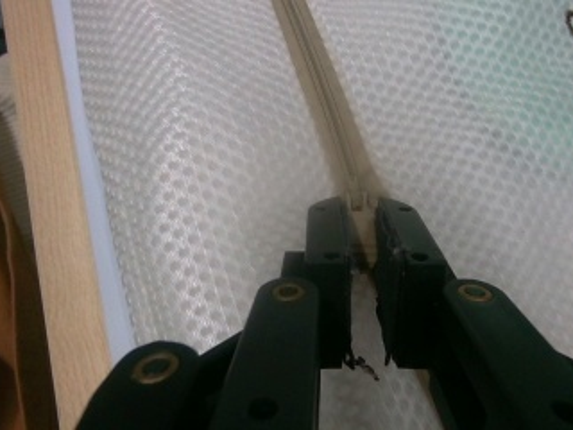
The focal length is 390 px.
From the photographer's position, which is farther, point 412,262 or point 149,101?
point 149,101

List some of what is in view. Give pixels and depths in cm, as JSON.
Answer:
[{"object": "zipper", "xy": [321, 81], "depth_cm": 13.9}]

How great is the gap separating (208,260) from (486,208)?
0.09m

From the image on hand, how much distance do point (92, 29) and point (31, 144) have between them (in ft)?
0.16

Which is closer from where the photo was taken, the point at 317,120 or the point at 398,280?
the point at 398,280

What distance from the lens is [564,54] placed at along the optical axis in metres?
0.12

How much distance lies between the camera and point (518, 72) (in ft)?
0.40

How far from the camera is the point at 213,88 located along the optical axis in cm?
13.7

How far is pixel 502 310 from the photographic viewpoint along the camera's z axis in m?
0.06

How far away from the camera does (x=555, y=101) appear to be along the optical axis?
121 mm

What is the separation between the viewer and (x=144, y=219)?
127mm

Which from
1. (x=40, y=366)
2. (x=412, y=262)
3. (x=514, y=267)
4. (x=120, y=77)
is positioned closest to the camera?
(x=412, y=262)

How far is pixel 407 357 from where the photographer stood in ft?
0.25

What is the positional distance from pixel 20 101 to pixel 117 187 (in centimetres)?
6.8

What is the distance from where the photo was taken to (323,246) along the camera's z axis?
81mm

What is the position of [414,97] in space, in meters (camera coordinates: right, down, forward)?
(0.044, -0.041, 0.131)

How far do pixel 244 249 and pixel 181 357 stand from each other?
0.06 m

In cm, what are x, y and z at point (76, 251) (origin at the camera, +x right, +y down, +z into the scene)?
(-7.3, 1.3, 14.2)
